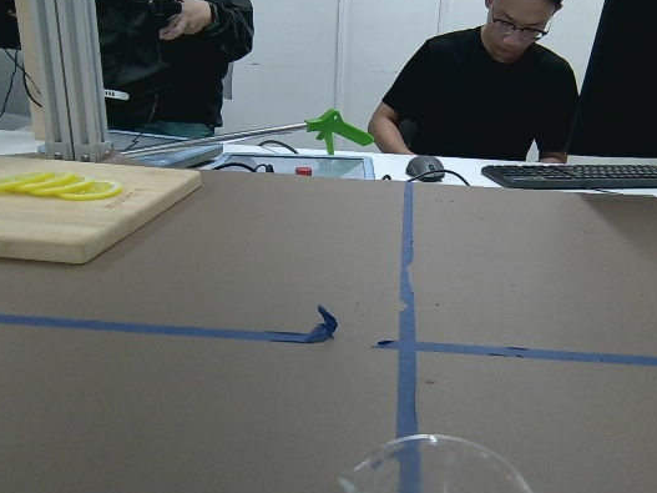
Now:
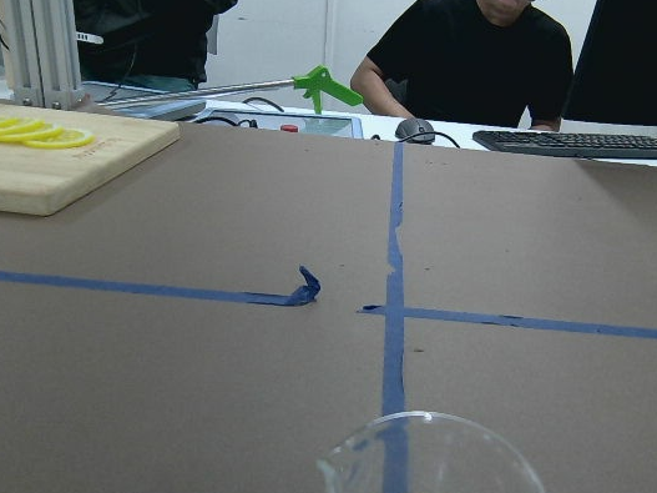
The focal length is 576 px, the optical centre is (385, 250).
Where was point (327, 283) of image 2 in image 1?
[343, 321]
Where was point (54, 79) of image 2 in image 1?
[83, 133]
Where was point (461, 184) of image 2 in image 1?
[469, 221]
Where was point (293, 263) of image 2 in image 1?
[312, 303]
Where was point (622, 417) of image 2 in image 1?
[623, 441]
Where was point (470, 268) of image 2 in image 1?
[478, 303]
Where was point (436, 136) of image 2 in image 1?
[446, 174]
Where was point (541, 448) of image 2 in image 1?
[546, 471]
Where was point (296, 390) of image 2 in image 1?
[317, 421]
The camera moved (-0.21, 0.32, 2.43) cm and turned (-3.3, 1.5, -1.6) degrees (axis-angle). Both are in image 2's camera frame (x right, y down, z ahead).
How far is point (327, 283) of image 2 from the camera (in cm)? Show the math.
Match in image 1: (343, 321)
Lens distortion: small
With the camera's turn undone = (343, 321) rotated by (3.3, -1.5, 1.6) degrees = (327, 286)
Shift in y = 286 − 283 = 3 px, too small to triangulate
Estimated depth ≈ 34.5 cm
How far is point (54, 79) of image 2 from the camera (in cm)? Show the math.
Match in image 1: (83, 133)
Lens distortion: small
With the camera's turn undone = (83, 133) rotated by (3.3, -1.5, 1.6) degrees = (63, 87)
Shift in x = 63 − 54 = 9 px, too small to triangulate
Estimated depth ≈ 63.1 cm
